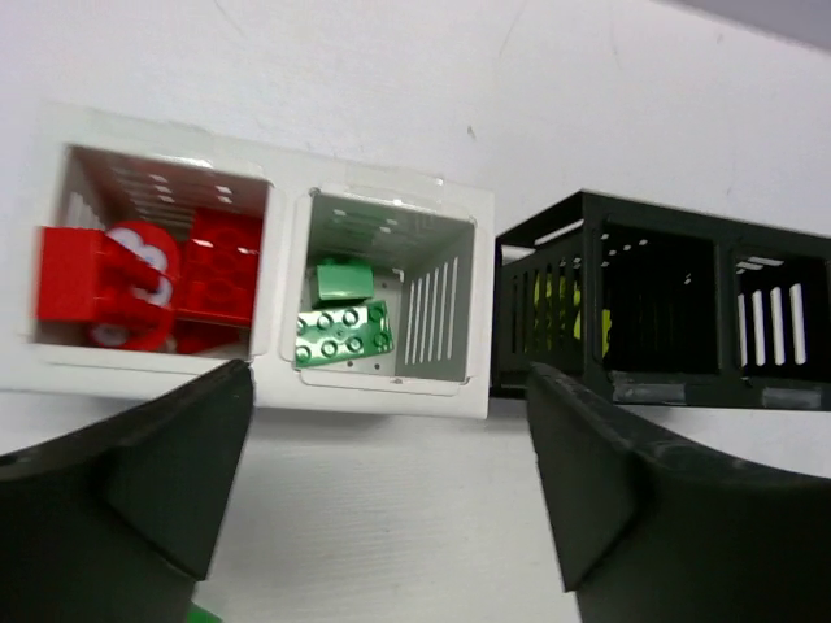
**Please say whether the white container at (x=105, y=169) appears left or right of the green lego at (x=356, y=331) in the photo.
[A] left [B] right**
A

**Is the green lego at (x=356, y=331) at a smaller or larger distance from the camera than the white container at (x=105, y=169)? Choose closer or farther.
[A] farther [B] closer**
A

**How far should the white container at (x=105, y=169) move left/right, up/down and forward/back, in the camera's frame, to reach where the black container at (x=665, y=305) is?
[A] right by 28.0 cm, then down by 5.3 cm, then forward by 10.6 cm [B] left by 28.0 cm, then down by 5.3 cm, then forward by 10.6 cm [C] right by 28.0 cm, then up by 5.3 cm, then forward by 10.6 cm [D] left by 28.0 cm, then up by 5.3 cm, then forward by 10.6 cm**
A

